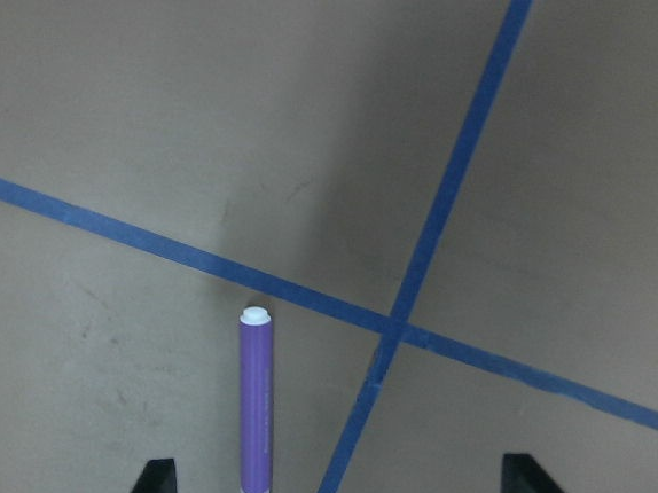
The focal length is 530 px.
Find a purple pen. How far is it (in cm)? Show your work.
Location: (257, 329)
Opposite edges: (241, 428), (271, 428)
Apparent size = 271 - 241 = 30 px
Physical size ≈ 1.5 cm
Distance = focal length × physical size / apparent size = 530 × 1.5 / 30 = 26.5 cm
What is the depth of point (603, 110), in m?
0.259
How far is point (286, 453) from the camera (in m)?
0.287
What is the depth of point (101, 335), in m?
0.268
